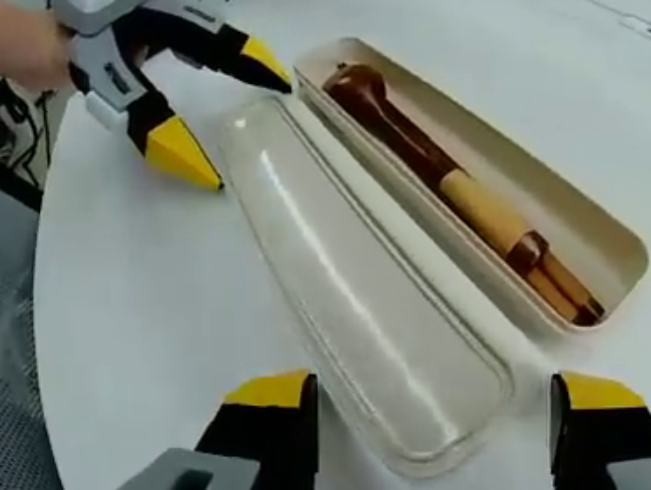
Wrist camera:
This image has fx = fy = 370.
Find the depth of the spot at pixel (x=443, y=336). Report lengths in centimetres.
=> I'd estimate 13 centimetres.
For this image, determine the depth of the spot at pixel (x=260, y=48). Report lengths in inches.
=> That's 9 inches.
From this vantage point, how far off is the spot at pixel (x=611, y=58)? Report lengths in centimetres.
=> Estimated at 20 centimetres.
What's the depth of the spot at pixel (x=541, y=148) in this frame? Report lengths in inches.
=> About 7 inches.
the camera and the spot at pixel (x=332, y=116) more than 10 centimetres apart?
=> Yes
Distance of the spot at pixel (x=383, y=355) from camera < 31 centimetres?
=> Yes
